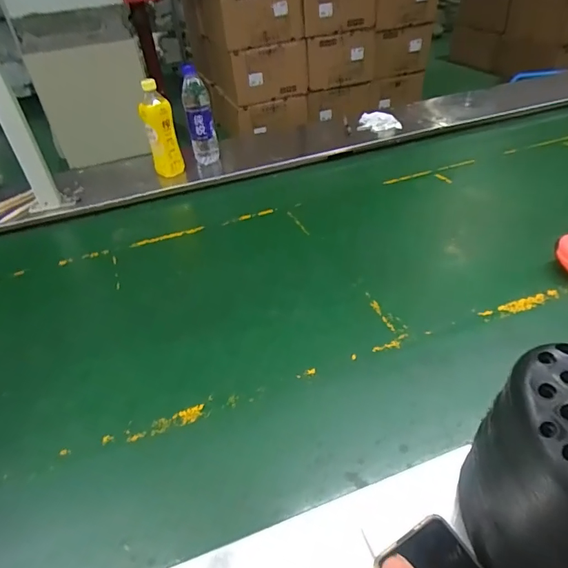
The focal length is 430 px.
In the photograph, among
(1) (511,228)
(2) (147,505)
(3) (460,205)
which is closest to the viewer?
(2) (147,505)

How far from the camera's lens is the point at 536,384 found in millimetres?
277

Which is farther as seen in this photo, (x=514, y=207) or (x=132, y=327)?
(x=514, y=207)

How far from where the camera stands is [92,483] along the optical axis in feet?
1.553

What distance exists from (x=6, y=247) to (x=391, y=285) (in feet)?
2.613

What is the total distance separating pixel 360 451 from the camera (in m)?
0.481

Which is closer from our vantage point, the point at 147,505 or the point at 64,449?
the point at 147,505

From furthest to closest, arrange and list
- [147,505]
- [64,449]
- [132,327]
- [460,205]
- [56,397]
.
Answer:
[460,205]
[132,327]
[56,397]
[64,449]
[147,505]

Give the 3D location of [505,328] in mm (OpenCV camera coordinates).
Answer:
(312, 63, 602)

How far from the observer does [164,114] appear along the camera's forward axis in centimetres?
103.6

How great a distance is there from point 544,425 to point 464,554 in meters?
0.157

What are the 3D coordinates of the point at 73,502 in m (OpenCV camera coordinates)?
(-0.225, 0.233, 0.455)

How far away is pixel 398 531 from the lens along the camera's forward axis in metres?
0.368

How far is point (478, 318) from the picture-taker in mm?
629

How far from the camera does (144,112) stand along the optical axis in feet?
3.281

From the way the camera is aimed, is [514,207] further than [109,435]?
Yes

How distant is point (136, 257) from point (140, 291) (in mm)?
128

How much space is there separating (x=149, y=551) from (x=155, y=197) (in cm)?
82.2

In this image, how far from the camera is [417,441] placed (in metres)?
0.482

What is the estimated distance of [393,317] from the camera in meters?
0.647

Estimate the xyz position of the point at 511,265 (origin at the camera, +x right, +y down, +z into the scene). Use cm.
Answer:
(39.5, -3.3, 74.0)

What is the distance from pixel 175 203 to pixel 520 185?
0.814m

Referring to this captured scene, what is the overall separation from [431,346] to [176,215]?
694 mm
